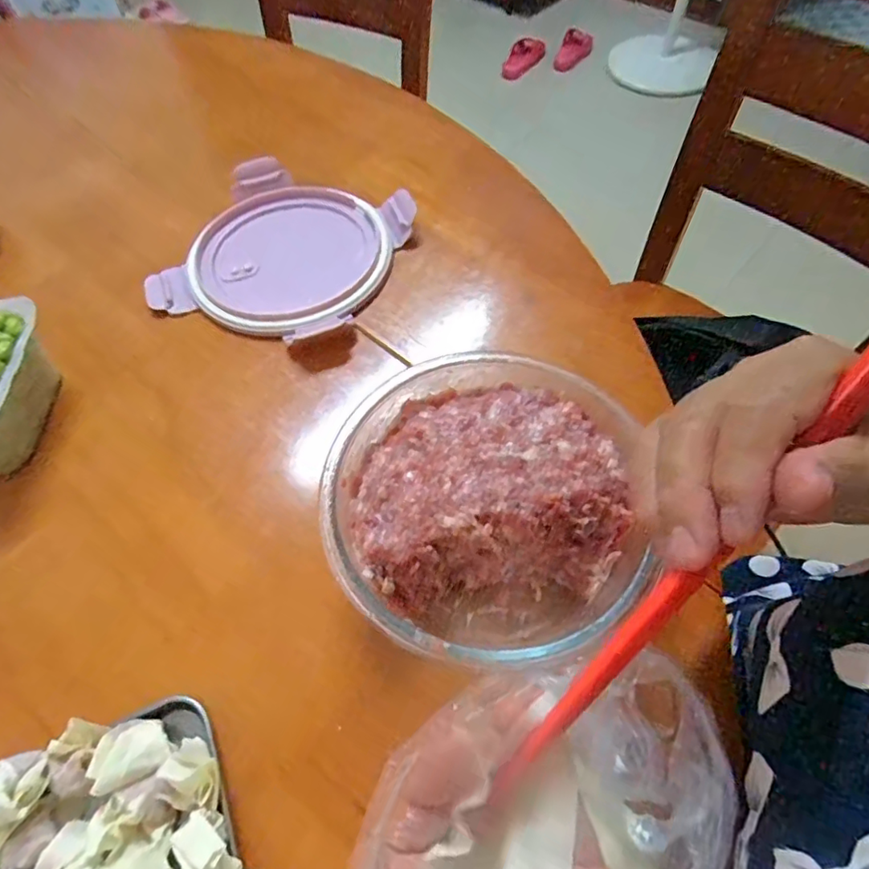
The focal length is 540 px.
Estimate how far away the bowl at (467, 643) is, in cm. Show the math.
Opposite edges: (324, 548), (650, 548)
Real span ≈ 17.5 cm
Apparent span = 650 − 324 = 326 px
Depth = focal length × real span / apparent span = 540 × 17.5 / 326 = 29.0 cm
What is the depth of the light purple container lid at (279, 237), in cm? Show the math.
Opposite edges: (146, 302), (415, 203)
Real span ≈ 22.8 cm
Apparent span = √((415 − 146)² + (302 − 203)²) = 287 px
Depth = focal length × real span / apparent span = 540 × 22.8 / 287 = 42.9 cm
